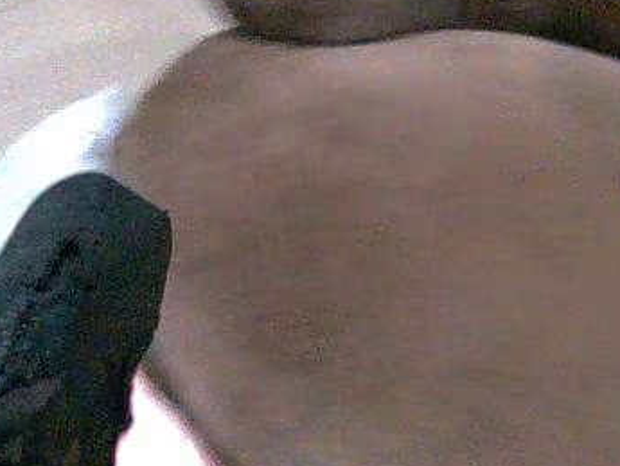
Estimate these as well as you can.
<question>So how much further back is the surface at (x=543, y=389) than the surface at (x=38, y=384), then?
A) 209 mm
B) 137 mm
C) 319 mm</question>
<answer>C)</answer>
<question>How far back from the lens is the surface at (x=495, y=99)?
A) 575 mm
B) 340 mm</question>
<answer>A)</answer>
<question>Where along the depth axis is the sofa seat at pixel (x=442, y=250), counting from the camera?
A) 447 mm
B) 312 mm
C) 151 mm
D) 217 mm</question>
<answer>A)</answer>
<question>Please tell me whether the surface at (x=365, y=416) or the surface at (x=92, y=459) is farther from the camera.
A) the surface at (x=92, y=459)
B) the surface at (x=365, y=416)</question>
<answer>B)</answer>
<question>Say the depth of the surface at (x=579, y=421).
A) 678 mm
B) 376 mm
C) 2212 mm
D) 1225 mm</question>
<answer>B)</answer>
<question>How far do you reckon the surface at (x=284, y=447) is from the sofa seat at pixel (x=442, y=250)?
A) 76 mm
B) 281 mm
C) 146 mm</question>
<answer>C)</answer>
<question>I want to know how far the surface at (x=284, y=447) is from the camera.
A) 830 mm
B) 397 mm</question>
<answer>B)</answer>
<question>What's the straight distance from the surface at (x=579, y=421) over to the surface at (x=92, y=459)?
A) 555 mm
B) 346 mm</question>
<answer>B)</answer>
